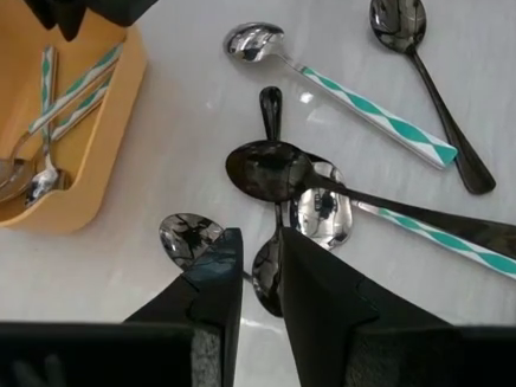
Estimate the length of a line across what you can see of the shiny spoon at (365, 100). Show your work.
True span: about 20.0 cm
Edges: (232, 29), (453, 148)
Apparent span = sqrt((453 - 232)^2 + (148 - 29)^2) = 251 px
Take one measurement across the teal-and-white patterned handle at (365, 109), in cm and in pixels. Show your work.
True span: about 13.5 cm
Edges: (296, 68), (451, 161)
Apparent span = sqrt((451 - 296)^2 + (161 - 68)^2) = 181 px
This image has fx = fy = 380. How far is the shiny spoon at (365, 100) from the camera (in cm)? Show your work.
Distance from the camera = focal length * true span / apparent span = 380 * 20.0 / 251 = 30.3 cm
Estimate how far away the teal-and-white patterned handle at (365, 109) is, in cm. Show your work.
Distance from the camera = focal length * true span / apparent span = 380 * 13.5 / 181 = 28.3 cm
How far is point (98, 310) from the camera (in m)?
0.290
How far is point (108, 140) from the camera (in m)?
0.295
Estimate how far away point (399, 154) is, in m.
0.277
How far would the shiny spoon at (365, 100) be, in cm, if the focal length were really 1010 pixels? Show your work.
Distance from the camera = focal length * true span / apparent span = 1010 * 20.0 / 251 = 80.5 cm
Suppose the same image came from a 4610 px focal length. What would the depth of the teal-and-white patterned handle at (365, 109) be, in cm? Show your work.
Distance from the camera = focal length * true span / apparent span = 4610 * 13.5 / 181 = 343.8 cm
